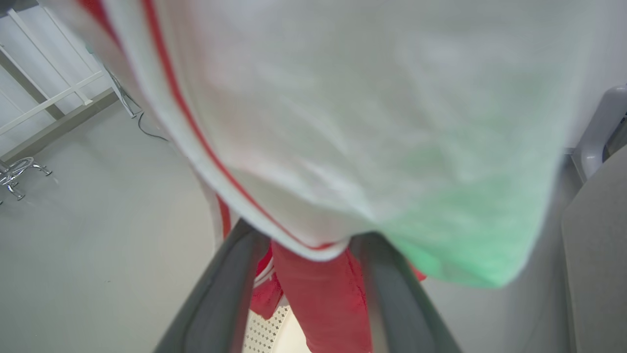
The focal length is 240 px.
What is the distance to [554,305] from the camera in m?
0.294

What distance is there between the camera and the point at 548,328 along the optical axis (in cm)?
29.3

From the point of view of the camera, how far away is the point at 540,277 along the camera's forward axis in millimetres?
346

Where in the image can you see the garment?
(323, 293)

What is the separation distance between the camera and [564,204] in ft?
1.095

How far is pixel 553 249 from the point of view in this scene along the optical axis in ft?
1.090

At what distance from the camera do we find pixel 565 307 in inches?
10.67
